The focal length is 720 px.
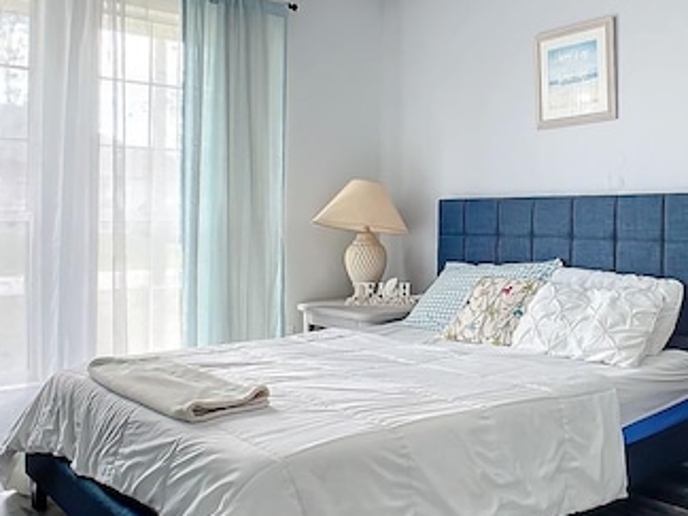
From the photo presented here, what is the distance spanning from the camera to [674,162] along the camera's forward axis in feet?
10.9

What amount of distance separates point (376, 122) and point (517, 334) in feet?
7.92

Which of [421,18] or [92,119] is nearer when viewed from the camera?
[92,119]

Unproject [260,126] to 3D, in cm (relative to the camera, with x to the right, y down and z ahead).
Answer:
(-50, -82, 453)

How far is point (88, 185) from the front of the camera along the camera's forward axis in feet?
13.1

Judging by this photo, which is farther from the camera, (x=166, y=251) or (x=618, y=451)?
(x=166, y=251)

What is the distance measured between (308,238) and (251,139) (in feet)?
2.54

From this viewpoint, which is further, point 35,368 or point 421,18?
point 421,18

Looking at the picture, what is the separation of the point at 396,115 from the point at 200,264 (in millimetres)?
1750

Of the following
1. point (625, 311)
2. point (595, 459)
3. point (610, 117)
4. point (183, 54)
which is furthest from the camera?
point (183, 54)

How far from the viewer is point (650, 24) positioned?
337 centimetres

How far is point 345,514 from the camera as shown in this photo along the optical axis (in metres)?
1.92

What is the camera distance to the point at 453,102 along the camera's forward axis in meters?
4.59

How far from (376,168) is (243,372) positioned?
8.71 ft

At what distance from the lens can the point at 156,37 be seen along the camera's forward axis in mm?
4173

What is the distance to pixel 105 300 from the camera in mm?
4068

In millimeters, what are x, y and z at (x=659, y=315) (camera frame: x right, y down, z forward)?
(1368, 250, 2960)

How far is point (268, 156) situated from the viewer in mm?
4578

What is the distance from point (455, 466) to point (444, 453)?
0.06 meters

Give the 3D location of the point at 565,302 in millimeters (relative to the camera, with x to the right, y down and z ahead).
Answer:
(1017, 203, 3175)

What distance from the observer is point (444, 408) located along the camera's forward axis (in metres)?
2.25

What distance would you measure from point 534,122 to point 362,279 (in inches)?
58.2

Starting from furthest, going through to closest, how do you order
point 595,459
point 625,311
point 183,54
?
point 183,54 > point 625,311 > point 595,459
